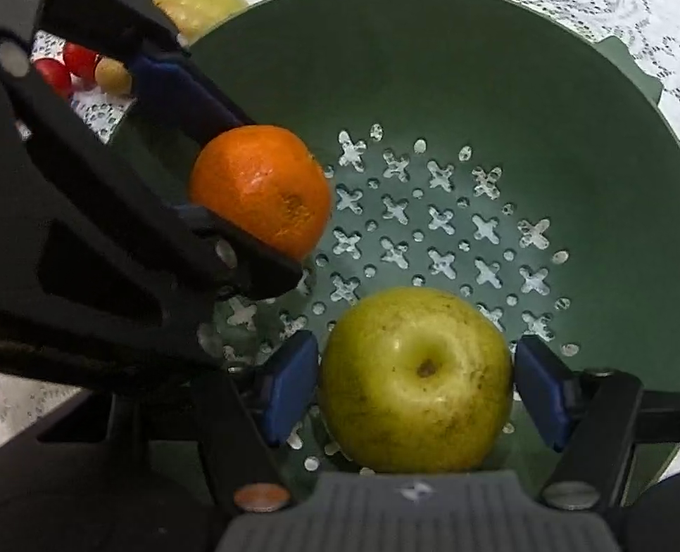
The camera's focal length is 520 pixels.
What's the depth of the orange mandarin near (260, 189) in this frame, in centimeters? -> Somewhere near 14.5 cm.
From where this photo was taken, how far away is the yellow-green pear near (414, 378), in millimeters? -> About 129 mm.
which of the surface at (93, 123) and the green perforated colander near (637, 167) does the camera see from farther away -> The more distant is the surface at (93, 123).
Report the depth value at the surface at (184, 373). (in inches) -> Maybe 3.5 in.
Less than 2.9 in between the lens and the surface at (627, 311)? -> nope
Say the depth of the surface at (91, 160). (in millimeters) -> The surface at (91, 160) sits about 82 mm away.
